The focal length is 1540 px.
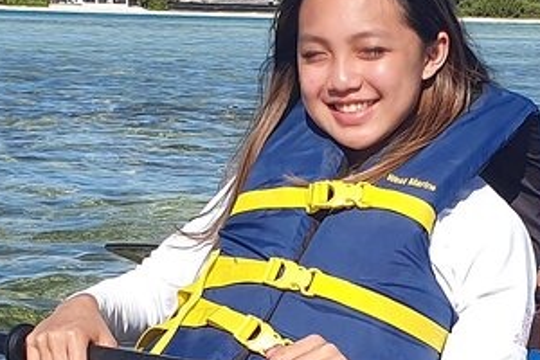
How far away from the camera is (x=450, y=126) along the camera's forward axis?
2875mm

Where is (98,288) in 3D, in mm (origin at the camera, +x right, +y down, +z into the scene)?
(-321, 204, 2875)

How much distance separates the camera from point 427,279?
270 centimetres

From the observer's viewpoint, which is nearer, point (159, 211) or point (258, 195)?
point (258, 195)

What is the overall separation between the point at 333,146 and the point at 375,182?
139 mm

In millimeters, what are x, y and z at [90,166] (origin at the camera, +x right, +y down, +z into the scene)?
(-1190, -89, 10276)

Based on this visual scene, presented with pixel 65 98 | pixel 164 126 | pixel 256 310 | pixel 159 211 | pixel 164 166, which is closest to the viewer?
pixel 256 310

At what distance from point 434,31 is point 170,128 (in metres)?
10.5

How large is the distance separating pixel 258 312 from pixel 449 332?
0.34 meters

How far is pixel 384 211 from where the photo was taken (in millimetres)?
2757

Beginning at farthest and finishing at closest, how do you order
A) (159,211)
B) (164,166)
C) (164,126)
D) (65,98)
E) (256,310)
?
(65,98) → (164,126) → (164,166) → (159,211) → (256,310)

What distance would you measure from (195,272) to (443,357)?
579 millimetres

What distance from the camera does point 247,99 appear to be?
1762cm

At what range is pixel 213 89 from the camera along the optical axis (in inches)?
771

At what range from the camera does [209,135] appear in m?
12.8

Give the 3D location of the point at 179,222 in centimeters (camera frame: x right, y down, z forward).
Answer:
(-47, 22, 802)

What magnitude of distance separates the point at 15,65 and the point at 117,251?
63.7 ft

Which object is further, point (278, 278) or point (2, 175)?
point (2, 175)

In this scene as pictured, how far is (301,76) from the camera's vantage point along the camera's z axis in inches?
114

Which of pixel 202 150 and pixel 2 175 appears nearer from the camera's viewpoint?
pixel 2 175

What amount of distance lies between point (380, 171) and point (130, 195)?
613cm

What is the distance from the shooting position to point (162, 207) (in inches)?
333

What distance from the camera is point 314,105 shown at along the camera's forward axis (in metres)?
2.89
